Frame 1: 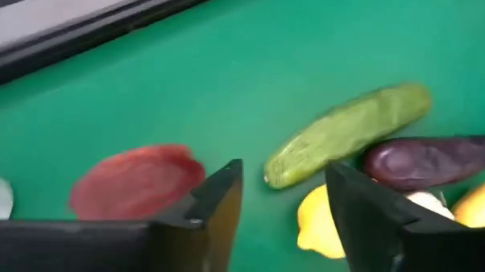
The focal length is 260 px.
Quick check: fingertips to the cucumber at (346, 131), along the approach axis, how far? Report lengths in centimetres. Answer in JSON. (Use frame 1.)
{"answer_cm": 9.1}
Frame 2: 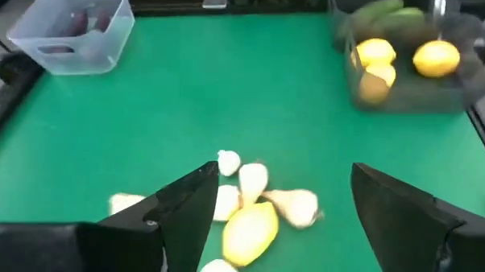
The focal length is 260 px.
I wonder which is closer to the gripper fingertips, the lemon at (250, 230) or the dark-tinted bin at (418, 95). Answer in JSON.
{"answer": "lemon"}
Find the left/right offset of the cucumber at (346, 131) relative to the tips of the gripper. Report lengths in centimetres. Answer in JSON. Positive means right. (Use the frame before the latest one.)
{"right_cm": 5.6}
